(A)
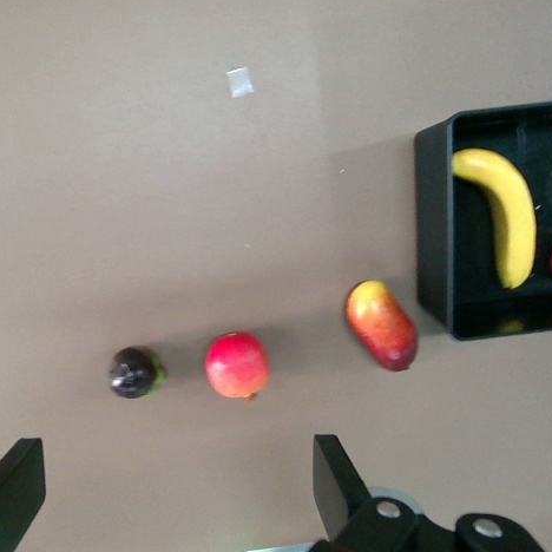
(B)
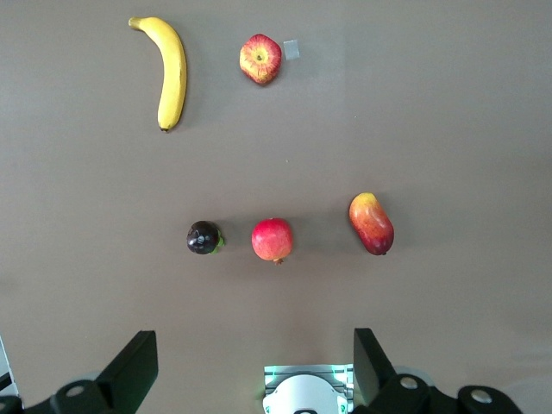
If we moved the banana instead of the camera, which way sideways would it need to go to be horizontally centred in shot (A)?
Left
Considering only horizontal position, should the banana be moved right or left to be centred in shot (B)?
Right
